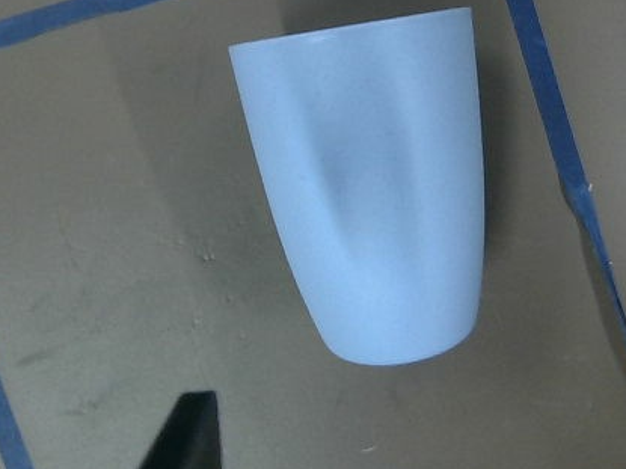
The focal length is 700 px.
Query: Estimate the cup's real width, not how big it looks in the image.
A. 6.6cm B. 13.9cm
Result: A.
Query: How long is the cup physically?
A. 21.7cm B. 10.3cm C. 45.7cm D. 4.9cm
Result: B.
